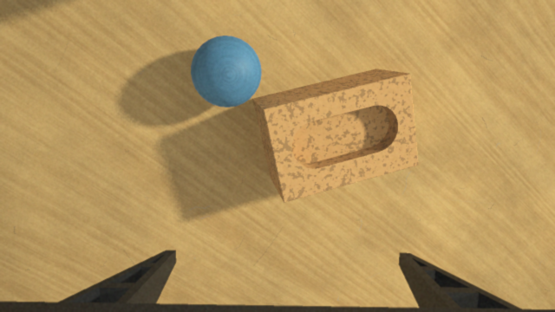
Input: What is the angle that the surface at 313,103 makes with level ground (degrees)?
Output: 1
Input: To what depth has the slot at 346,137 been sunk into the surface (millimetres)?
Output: 12
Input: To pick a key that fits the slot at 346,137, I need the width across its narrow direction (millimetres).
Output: 30
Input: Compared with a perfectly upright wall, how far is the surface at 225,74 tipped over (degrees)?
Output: 83
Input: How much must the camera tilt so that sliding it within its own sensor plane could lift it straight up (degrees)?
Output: 70
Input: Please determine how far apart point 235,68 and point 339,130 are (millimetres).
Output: 78
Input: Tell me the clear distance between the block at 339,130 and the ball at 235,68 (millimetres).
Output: 6
